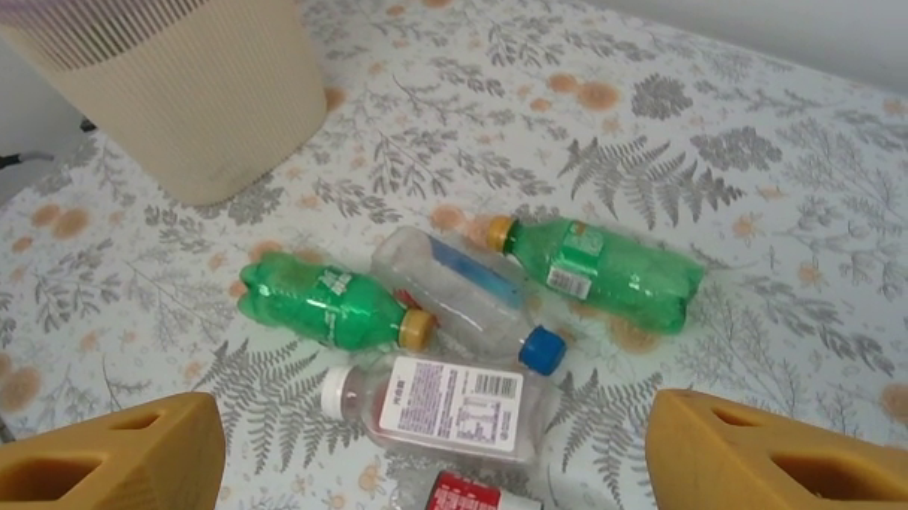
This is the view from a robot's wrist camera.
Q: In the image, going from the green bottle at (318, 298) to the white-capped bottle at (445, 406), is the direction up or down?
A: down
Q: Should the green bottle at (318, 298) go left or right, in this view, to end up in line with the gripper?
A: right
